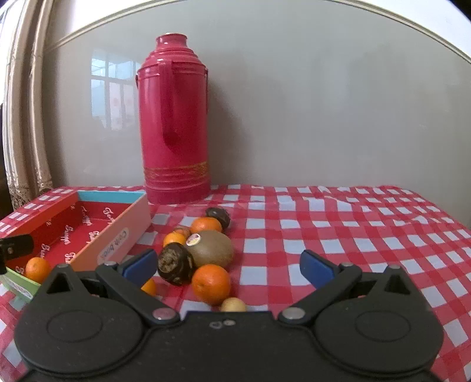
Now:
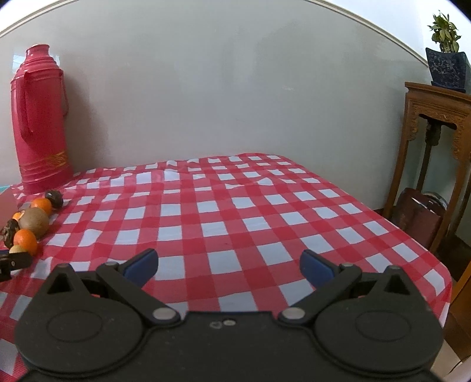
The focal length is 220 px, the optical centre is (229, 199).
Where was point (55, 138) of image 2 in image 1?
[200, 144]
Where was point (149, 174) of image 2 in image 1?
[321, 202]
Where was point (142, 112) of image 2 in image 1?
[294, 131]
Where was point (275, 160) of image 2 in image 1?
[411, 195]
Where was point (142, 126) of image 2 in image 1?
[293, 146]
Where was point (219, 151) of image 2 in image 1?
[362, 181]
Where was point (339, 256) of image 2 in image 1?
out of view
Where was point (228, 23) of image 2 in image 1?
[370, 50]
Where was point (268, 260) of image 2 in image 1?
[456, 293]
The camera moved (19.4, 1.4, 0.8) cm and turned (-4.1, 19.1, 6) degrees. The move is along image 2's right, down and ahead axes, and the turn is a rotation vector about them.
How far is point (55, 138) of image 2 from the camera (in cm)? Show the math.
In image 1: (200, 144)
Lens distortion: too large to triangulate
Depth by eye: about 37.4 cm
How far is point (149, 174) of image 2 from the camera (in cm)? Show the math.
In image 1: (321, 202)
Lens distortion: too large to triangulate
Depth by eye: about 41.3 cm
